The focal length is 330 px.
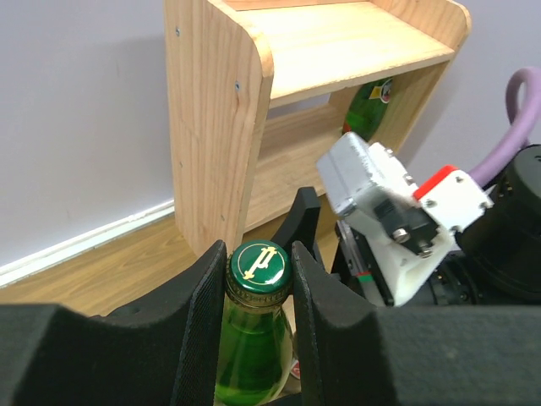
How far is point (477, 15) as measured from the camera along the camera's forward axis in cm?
57.3

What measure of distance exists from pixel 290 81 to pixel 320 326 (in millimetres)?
324

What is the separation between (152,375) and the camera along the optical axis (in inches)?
2.37

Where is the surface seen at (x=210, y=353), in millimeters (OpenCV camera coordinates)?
(-20, 48, 108)

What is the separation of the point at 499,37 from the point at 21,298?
0.937 metres

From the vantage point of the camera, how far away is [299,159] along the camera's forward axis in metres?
0.604

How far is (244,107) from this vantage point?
338mm

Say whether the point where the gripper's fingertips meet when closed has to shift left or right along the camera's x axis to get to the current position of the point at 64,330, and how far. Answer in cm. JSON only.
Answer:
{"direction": "left", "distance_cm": 1.9}

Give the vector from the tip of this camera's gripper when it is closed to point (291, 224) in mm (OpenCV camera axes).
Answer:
(19, -7, 72)

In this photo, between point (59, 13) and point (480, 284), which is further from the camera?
point (59, 13)

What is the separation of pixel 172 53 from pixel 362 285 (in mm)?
389

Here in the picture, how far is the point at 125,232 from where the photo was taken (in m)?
0.688

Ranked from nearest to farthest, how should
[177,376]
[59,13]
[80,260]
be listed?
[177,376], [59,13], [80,260]

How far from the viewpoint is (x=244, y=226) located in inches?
18.88

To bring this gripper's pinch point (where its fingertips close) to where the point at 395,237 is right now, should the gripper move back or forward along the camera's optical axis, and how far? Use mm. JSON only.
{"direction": "back", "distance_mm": 28}

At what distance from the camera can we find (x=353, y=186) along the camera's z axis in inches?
5.33

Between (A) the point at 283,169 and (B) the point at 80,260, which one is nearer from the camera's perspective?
(A) the point at 283,169

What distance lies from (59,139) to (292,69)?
1.239ft

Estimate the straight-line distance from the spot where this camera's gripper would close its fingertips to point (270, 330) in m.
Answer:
0.036

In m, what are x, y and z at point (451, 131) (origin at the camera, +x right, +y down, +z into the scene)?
(0.378, -0.159, 0.693)

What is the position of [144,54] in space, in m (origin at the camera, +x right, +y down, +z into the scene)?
(-0.193, -0.230, 0.496)

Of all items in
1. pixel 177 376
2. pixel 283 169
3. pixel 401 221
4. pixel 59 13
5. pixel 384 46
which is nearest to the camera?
pixel 177 376

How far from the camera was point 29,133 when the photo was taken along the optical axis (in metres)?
0.467

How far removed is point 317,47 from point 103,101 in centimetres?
33.1

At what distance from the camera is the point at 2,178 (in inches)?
19.18

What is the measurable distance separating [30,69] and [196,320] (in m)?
0.480

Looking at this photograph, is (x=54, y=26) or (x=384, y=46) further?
(x=384, y=46)
